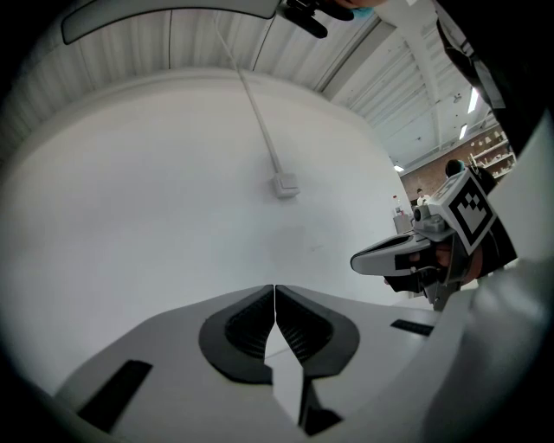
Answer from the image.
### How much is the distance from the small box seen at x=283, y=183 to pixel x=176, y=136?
That's roughly 45.7 cm.

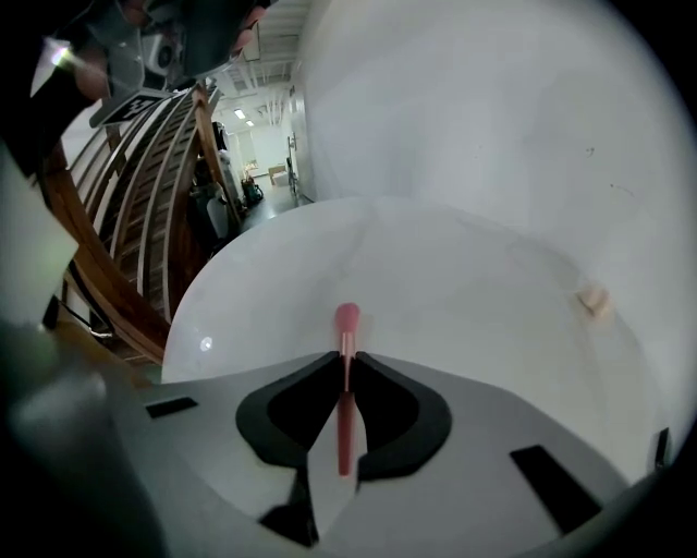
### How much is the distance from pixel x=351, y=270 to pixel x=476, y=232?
That's roughly 24.0 cm.

